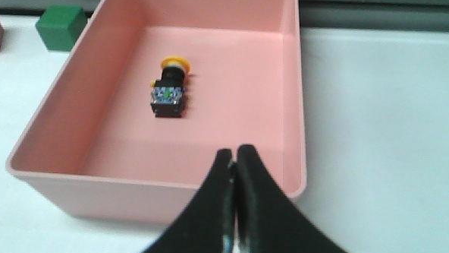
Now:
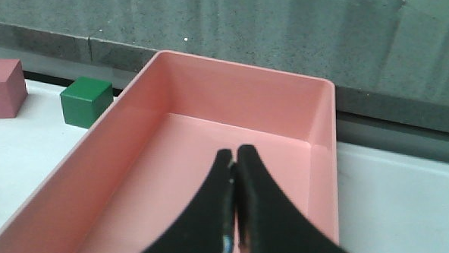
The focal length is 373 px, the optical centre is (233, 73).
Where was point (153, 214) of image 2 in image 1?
[147, 118]
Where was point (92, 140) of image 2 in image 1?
[74, 63]
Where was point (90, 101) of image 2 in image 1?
[65, 28]
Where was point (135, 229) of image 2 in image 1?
[134, 132]
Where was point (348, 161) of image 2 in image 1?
[317, 46]
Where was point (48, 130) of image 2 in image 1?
[33, 62]
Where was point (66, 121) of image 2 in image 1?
[48, 49]
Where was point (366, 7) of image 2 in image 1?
out of view
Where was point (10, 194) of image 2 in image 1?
[14, 122]
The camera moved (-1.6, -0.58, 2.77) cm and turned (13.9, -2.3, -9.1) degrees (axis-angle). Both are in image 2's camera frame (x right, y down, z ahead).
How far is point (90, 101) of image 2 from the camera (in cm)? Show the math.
Same point in image 1: (65, 28)
Lens distortion: small
Corrected for the turn = (65, 28) rotated by (-13.9, 2.3, 9.1) degrees = (86, 94)
Parallax in y = 94 - 101 = -7 px, too small to triangulate
Depth: about 48.9 cm
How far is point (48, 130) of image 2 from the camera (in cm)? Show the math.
Same point in image 1: (33, 62)
Lens distortion: small
Corrected for the turn = (33, 62) rotated by (-13.9, 2.3, 9.1) degrees = (47, 122)
Parallax in y = 122 - 130 = -8 px, too small to triangulate
Depth: about 50.3 cm
